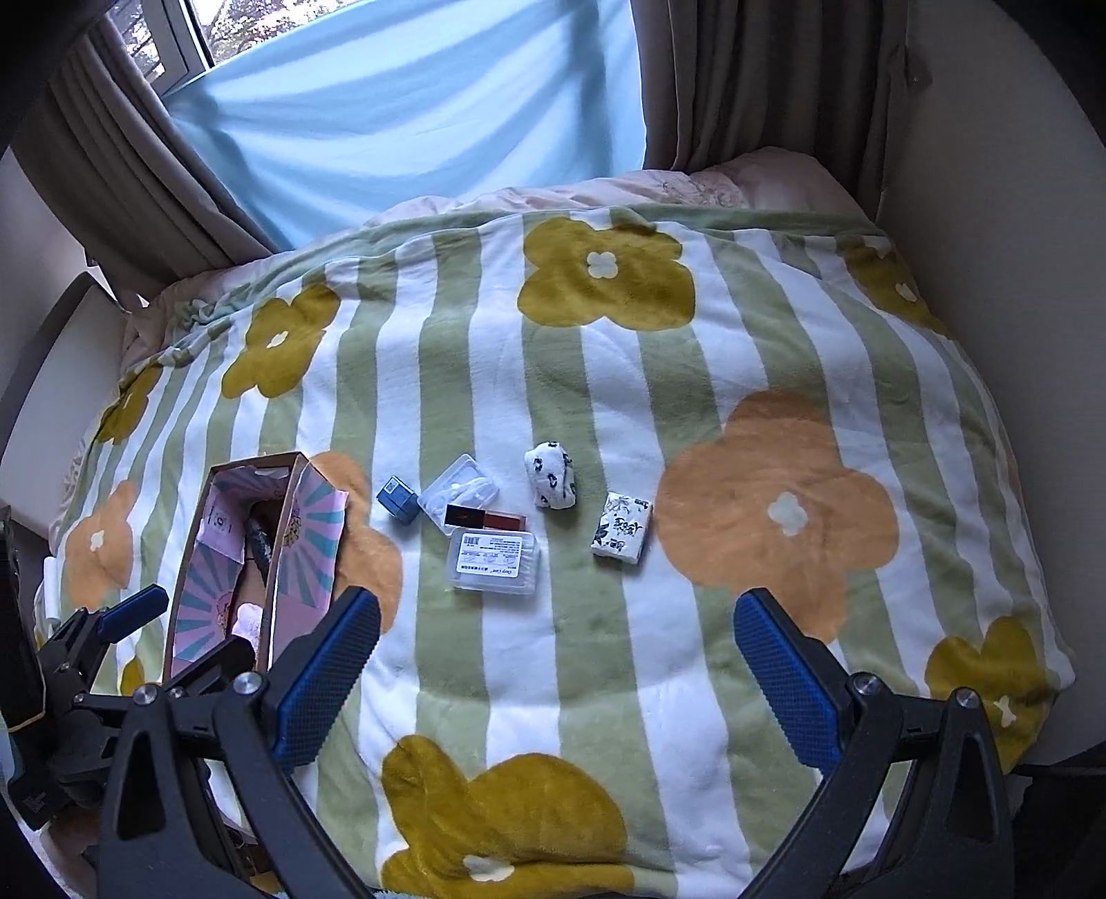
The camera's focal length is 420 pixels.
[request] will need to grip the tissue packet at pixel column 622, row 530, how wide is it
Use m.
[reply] approximately 0.049 m
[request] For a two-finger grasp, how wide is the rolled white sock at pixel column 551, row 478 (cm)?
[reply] approximately 4.6 cm
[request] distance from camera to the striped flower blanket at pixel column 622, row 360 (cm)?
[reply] approximately 47.2 cm
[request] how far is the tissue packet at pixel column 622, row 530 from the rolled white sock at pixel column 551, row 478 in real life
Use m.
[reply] approximately 0.087 m
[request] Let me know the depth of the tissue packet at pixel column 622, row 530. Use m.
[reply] approximately 0.408 m
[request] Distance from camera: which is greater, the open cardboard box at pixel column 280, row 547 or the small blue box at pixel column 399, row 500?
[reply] the small blue box
